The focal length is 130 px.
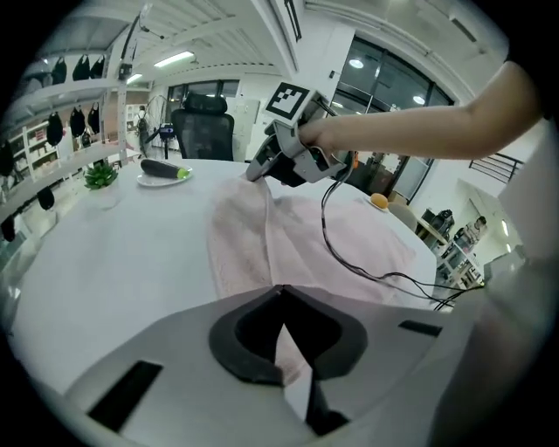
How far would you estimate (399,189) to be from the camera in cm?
281.7

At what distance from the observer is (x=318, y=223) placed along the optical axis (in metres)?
0.291

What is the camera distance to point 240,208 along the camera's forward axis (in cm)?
24.5

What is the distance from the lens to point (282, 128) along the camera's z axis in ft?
0.547

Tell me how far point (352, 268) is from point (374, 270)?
5.8 centimetres

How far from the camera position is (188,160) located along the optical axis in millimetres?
410

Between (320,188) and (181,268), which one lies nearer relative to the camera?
(181,268)

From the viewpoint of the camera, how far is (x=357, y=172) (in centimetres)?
301.4

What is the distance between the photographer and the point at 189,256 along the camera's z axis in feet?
0.477

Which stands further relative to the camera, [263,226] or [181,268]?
[263,226]

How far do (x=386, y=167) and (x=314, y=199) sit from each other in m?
3.753

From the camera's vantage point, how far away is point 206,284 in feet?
0.416

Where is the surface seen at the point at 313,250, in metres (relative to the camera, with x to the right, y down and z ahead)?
(0.056, 0.048, 0.217)

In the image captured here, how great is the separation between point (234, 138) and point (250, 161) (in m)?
2.535

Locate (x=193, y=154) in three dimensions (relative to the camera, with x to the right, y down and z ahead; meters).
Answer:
(-0.637, -0.496, 0.806)

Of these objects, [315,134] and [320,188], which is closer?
[315,134]

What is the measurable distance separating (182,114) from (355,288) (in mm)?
1247

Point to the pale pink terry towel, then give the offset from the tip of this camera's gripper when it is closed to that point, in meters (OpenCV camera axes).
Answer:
(297, 240), offset (0.022, -0.021, 0.115)
